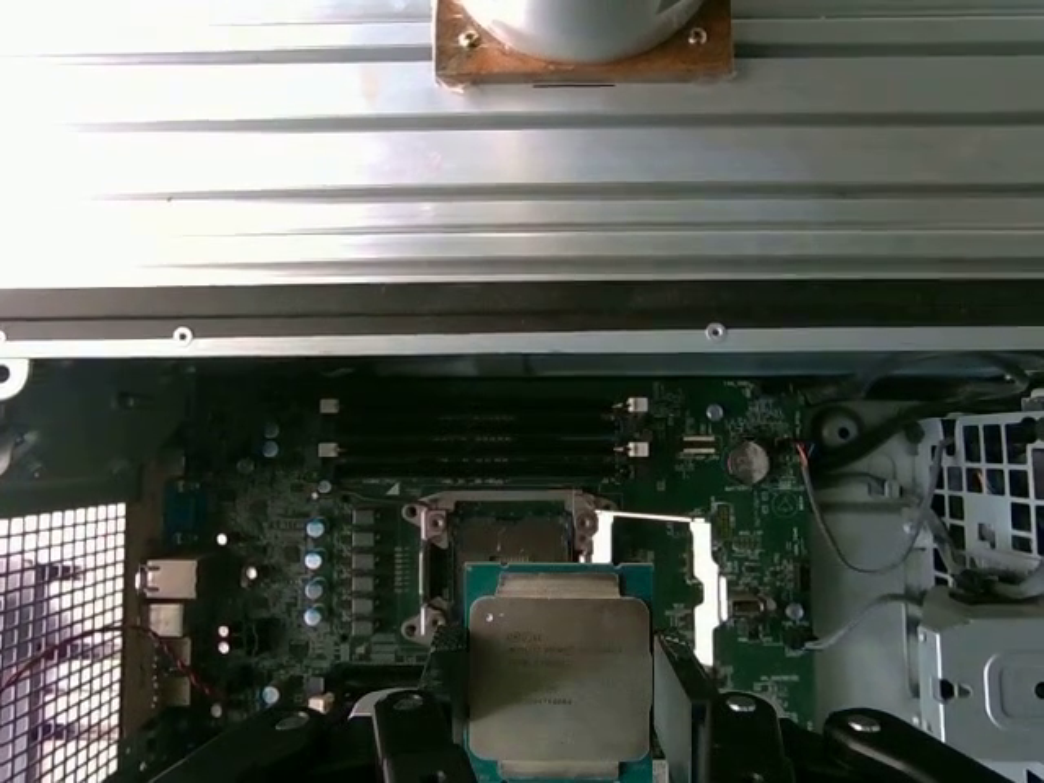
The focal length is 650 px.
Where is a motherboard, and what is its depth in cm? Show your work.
Pixel: (335, 498)
Endpoints: (165, 544), (806, 547)
Size in pixels = √((806 - 165)² + (547 - 544)²) = 641 px
Actual size ≈ 30.3 cm
Depth = focal length × actual size / size in pixels = 650 × 30.3 / 641 = 30.7 cm
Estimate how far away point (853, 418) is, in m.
0.325
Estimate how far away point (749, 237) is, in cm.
34.0
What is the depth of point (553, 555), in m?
0.303
